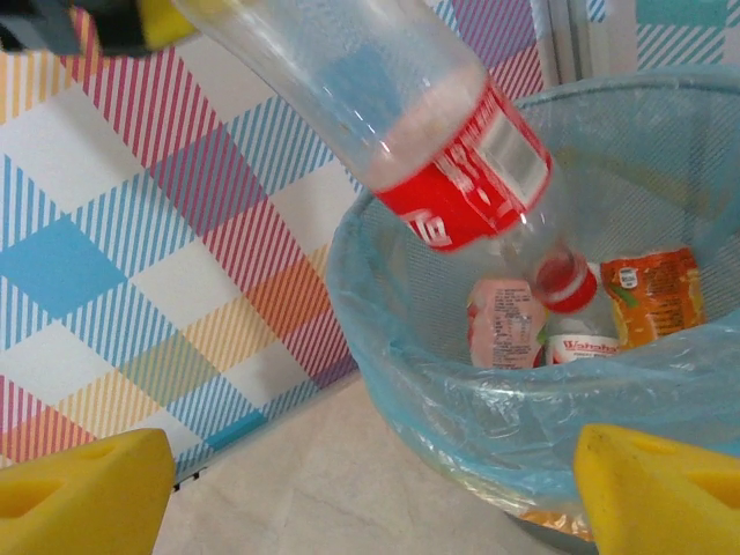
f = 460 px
<question>If the pink-label bottle seen at (x=504, y=324) and the orange-label bottle seen at (x=648, y=295) exchange spots in this image, where does the orange-label bottle seen at (x=648, y=295) sit relative to the pink-label bottle seen at (x=504, y=324), left or right?</question>
<answer>left</answer>
<question>Pushing the pink-label bottle seen at (x=504, y=324) away from the orange-label bottle seen at (x=648, y=295): left or right, camera view?</question>
<answer>left</answer>
